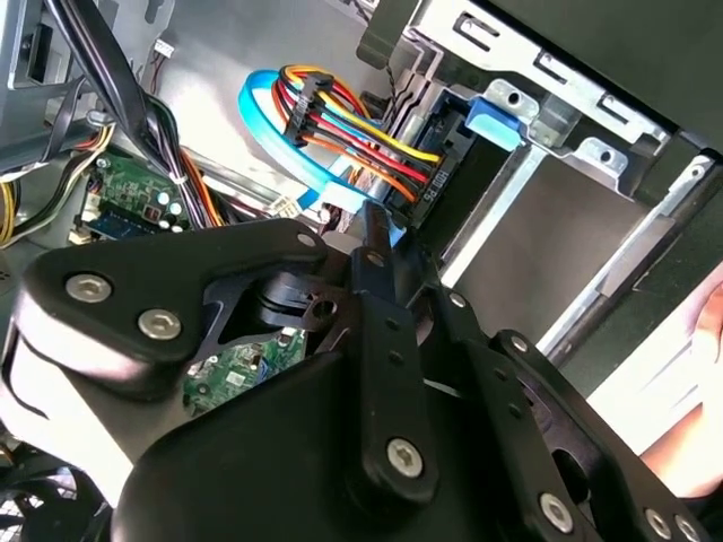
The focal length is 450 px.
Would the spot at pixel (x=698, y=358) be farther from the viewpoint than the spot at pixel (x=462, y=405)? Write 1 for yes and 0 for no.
1
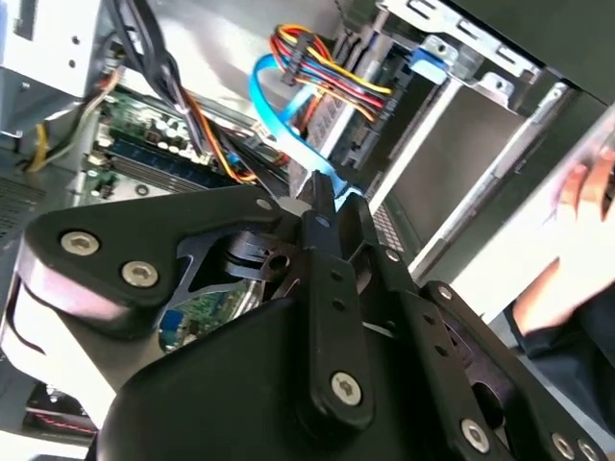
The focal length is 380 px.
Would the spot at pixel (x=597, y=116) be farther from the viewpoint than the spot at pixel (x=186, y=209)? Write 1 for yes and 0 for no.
1
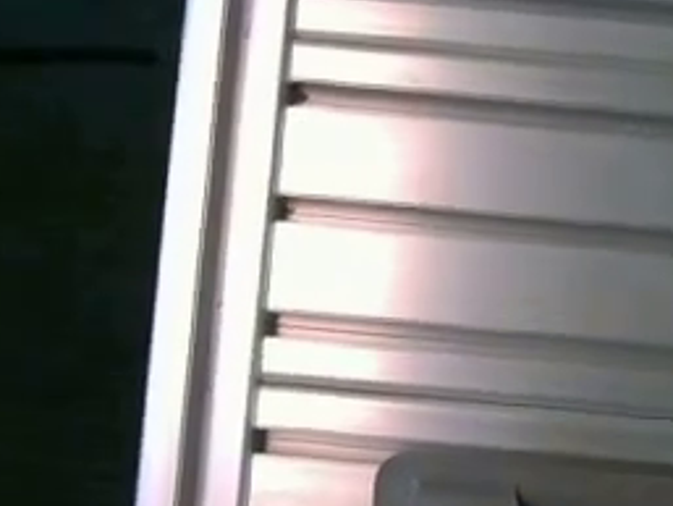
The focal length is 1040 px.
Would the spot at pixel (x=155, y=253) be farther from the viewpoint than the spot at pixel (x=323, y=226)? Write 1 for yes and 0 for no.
1
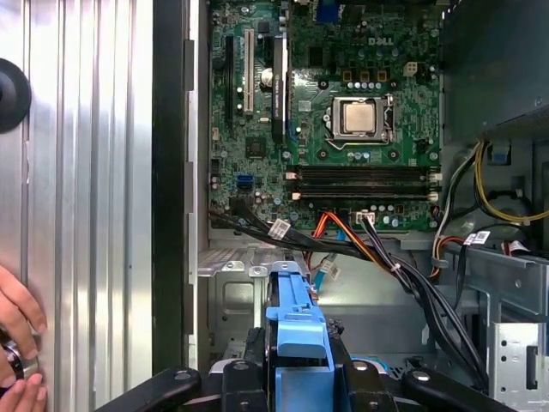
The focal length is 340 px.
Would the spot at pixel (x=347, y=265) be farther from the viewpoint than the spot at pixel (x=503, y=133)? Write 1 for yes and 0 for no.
1
